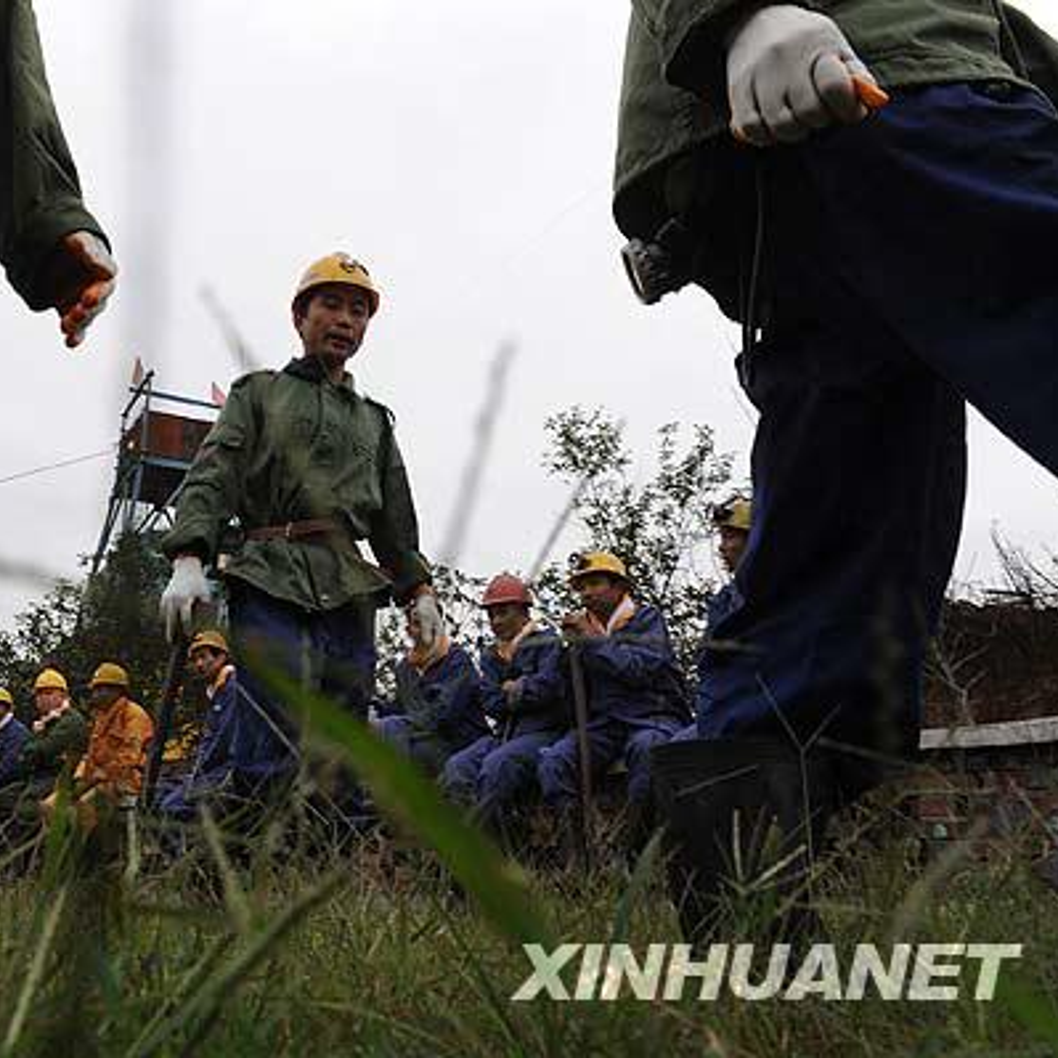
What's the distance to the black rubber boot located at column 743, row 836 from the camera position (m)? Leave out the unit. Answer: 3.41
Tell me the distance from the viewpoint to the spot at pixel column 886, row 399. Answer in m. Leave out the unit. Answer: 3.44
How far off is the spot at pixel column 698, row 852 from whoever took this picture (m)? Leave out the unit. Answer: 3.42
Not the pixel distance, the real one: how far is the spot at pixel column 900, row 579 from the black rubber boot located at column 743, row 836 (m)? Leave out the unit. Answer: 0.48
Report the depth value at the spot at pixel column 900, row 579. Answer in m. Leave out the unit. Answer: 3.45
